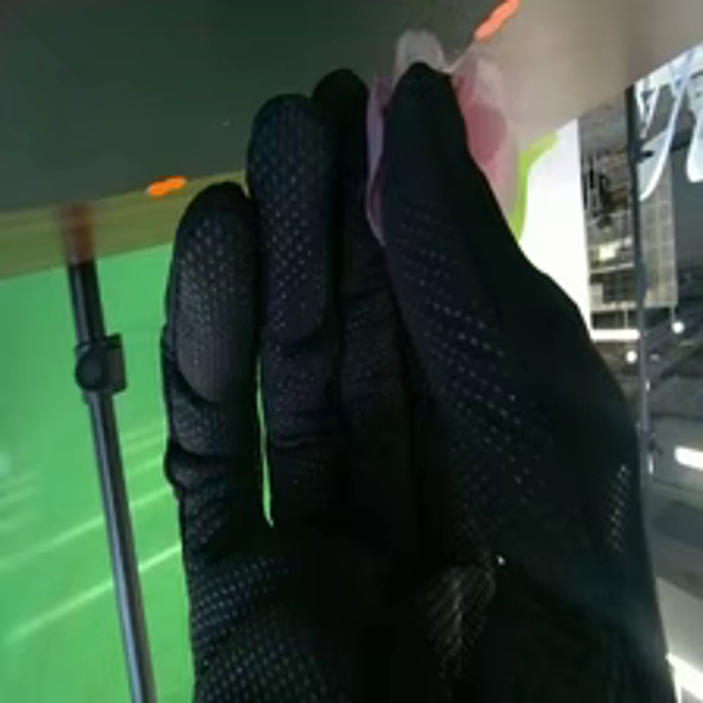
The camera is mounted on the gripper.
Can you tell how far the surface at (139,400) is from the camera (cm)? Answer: 101 centimeters.
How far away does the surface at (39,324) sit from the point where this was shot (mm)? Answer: 930 millimeters.
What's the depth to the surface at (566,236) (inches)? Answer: 98 inches.
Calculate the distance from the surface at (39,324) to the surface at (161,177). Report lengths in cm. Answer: 102 centimeters.
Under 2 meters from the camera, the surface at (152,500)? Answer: Yes.
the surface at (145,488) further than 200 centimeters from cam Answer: No.
